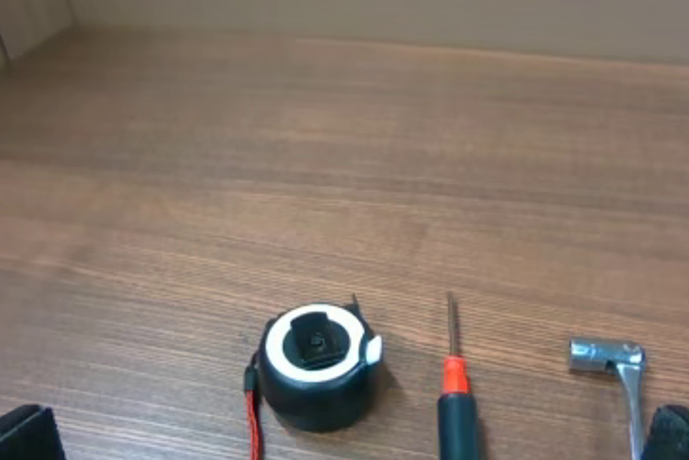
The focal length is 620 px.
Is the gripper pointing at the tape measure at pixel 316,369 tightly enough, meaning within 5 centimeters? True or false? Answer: false
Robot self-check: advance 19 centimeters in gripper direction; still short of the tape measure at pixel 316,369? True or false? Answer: false
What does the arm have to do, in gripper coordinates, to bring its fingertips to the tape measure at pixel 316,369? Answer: left: 1.8 centimeters, down: 10.3 centimeters and forward: 13.7 centimeters
